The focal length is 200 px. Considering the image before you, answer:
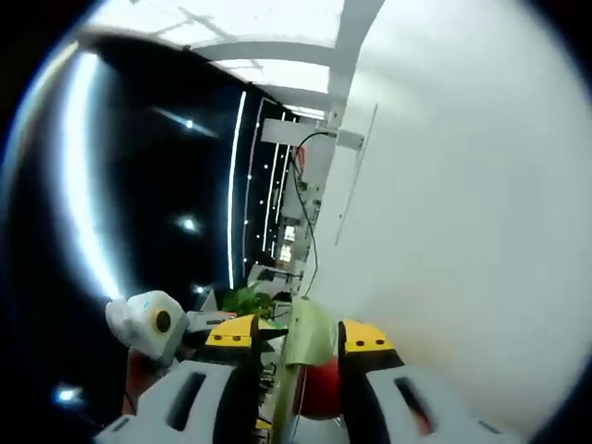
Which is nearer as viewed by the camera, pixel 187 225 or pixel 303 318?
pixel 303 318

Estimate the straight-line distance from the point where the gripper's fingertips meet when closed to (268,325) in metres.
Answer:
0.11

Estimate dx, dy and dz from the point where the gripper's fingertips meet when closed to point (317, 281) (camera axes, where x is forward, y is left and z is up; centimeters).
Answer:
(44.4, -2.0, -10.8)

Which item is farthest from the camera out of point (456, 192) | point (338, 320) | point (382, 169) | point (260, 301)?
point (260, 301)

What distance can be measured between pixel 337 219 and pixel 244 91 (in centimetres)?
480.4

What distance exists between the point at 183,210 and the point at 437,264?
3.67m

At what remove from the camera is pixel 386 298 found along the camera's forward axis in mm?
145

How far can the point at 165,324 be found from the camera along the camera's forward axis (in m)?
0.14

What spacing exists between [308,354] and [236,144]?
4.65 metres

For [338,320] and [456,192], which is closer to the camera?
[456,192]

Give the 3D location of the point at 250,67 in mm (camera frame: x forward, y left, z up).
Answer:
(2485, 1005, 2799)

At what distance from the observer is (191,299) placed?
10.845 ft

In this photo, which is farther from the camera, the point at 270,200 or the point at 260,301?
the point at 270,200

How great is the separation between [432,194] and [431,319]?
0.08 m

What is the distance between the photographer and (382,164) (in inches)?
8.71

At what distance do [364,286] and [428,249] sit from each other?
10.9 centimetres

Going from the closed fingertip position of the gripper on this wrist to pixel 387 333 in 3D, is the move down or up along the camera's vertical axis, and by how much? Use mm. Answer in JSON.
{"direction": "down", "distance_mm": 26}

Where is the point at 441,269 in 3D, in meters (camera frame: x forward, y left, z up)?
(0.088, -0.074, -0.023)

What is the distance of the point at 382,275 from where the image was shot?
166 millimetres

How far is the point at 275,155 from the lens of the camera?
18.510 ft

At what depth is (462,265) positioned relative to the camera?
0.07m

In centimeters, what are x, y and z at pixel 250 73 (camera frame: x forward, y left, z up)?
(279.5, 110.3, 296.3)

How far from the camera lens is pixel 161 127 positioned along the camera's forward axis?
203.9 cm

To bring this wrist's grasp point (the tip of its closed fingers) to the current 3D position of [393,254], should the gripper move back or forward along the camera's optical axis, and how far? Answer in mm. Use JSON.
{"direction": "forward", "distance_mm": 26}

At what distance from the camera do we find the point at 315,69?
217.9cm

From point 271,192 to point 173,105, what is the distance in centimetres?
393.7

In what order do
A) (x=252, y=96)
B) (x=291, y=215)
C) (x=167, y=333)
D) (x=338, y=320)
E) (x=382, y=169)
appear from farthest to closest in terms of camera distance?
(x=291, y=215) > (x=252, y=96) > (x=338, y=320) > (x=382, y=169) > (x=167, y=333)
